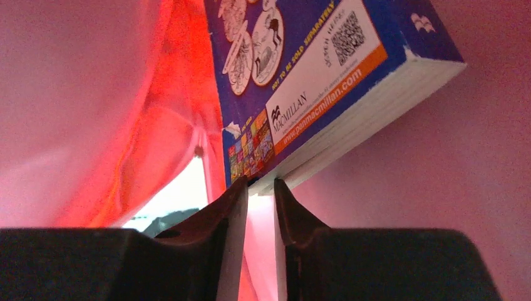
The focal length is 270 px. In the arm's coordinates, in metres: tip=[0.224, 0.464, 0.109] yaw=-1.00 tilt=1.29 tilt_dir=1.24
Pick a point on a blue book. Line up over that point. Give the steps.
Blue book: at (327, 65)
Spot straight below the gripper: (260, 183)
Gap right in the picture ≈ 0.056 m
Gap up in the picture ≈ 0.050 m
Picture right, in the arm's axes = (cos(yaw), sin(yaw)) = (cos(-1.00), sin(-1.00)) = (0.540, -0.841)
Picture up, in the arm's axes = (-sin(yaw), cos(yaw)) = (0.841, 0.540)
Move = gap right × picture right + gap up × picture up = 0.056 × (0.540, -0.841) + 0.050 × (0.841, 0.540) = (0.072, -0.020) m
Target = tip + move = (0.224, 0.464) + (0.072, -0.020) = (0.296, 0.444) m
Distance to move = √(0.072² + (-0.020)²) = 0.075 m
Lined up before moving (within 0.02 m)? 0.075 ≥ 0.02, so no
